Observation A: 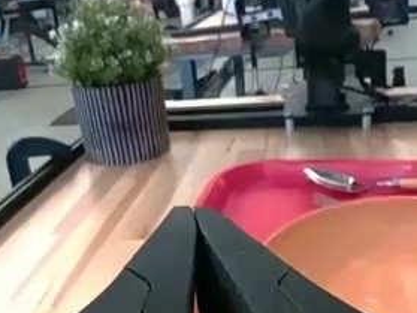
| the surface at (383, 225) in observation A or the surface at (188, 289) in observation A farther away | the surface at (383, 225) in observation A |
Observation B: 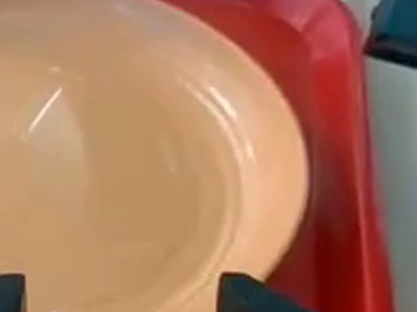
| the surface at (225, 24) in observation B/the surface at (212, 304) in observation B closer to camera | the surface at (212, 304) in observation B |
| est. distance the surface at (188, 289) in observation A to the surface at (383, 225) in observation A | 42 cm |
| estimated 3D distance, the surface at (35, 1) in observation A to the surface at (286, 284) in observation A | 552 cm |
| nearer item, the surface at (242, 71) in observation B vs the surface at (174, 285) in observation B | the surface at (174, 285) in observation B |
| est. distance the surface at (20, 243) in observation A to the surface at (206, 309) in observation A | 48 cm |
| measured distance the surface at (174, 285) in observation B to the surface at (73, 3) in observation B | 18 cm |
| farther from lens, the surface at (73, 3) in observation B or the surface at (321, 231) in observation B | the surface at (73, 3) in observation B |
